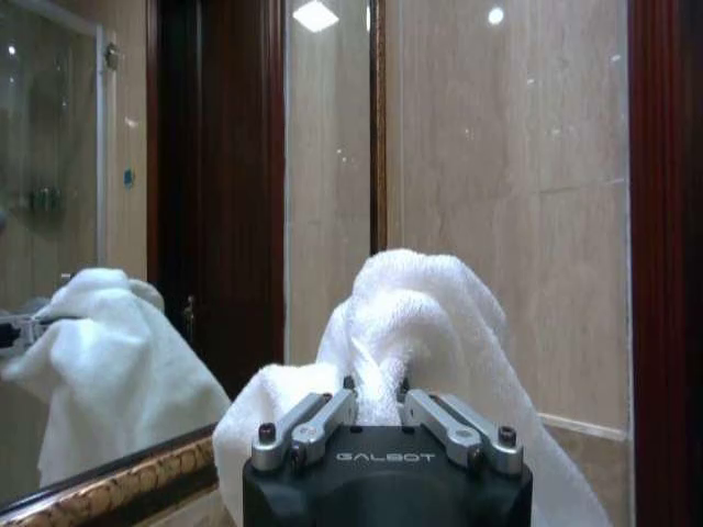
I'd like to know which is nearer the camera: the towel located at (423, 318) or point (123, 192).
The towel located at (423, 318).
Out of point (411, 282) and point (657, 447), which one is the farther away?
Point (657, 447).
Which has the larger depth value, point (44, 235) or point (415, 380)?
Point (44, 235).
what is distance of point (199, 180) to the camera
142.9 centimeters.
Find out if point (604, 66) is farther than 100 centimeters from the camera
No.
